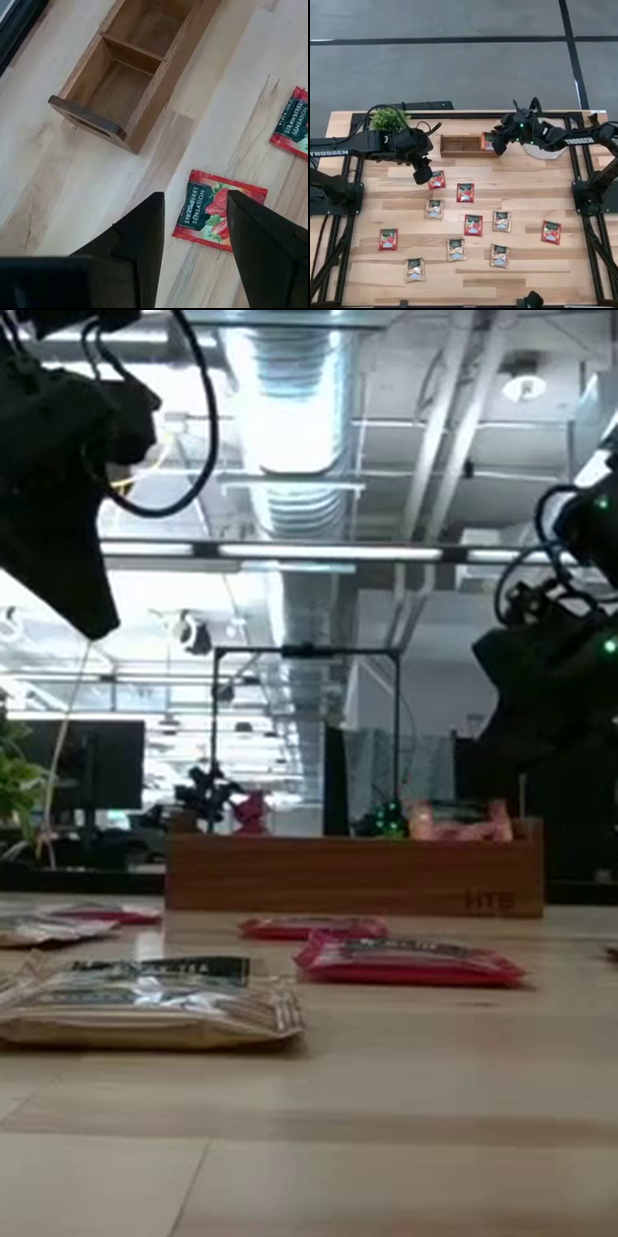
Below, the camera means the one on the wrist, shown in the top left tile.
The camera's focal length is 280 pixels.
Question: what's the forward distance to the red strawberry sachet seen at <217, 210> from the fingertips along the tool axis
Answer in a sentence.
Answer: Along where the gripper points, the separation between its tips and the red strawberry sachet seen at <217, 210> is 12.7 cm.

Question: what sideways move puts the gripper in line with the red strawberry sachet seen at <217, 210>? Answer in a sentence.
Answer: The lateral offset of the red strawberry sachet seen at <217, 210> from the gripper fingertips is 3.2 cm to the right.

